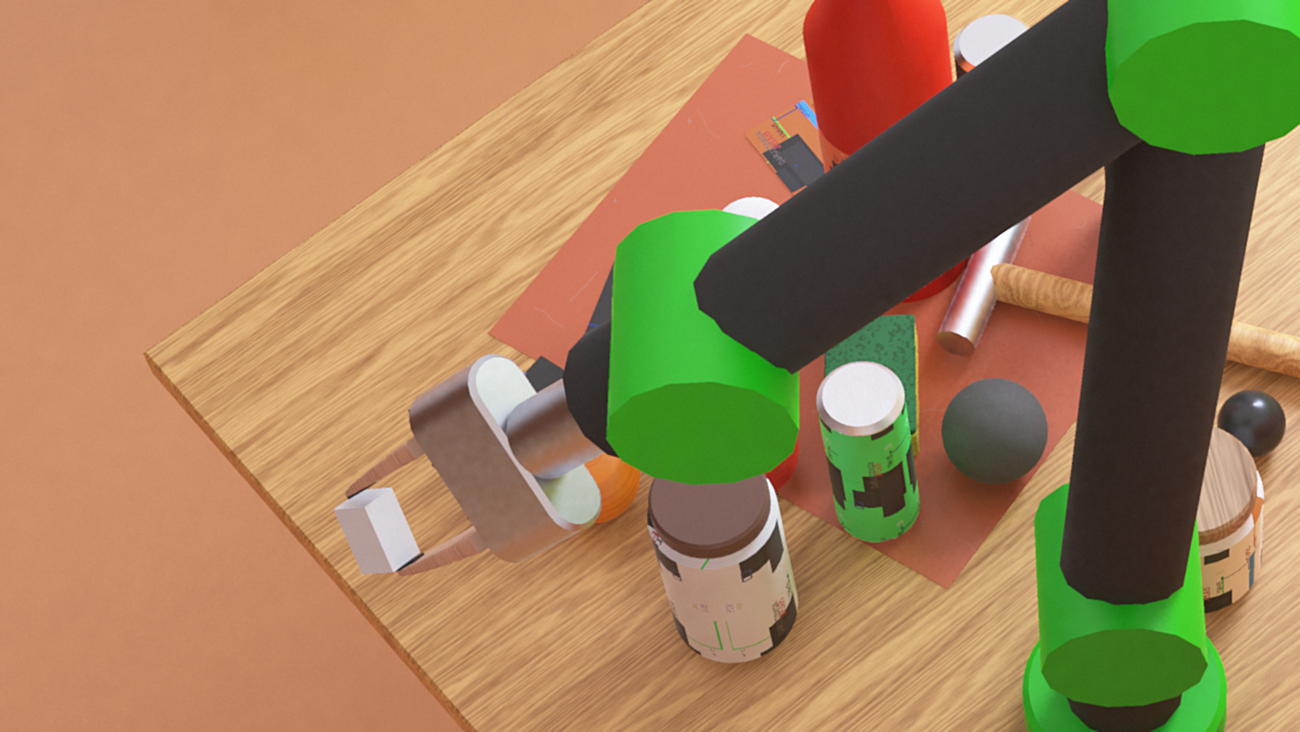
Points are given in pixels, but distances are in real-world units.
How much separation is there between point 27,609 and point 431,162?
3.248ft

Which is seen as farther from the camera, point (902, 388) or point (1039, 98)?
point (902, 388)

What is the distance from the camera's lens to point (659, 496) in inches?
75.77

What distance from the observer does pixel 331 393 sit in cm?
217.4

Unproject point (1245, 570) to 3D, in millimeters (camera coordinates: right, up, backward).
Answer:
(360, -124, -1963)

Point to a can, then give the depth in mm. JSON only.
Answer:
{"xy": [868, 450], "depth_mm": 1955}

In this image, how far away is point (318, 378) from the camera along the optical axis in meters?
2.182

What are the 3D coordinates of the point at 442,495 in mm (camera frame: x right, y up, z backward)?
(-135, -84, -2116)

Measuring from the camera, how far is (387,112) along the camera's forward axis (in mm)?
3352

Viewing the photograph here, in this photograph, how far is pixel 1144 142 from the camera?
4.770ft

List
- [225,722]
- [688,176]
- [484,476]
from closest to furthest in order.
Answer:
[484,476], [688,176], [225,722]

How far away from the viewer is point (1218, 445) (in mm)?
1942

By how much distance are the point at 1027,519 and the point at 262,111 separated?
1.522 metres

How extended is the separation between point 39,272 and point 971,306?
57.27 inches

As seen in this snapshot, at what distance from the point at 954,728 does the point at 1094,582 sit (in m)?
0.228

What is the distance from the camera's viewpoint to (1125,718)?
189.2 cm

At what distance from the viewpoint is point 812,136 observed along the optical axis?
223.4cm

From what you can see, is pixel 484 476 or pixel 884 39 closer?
pixel 484 476
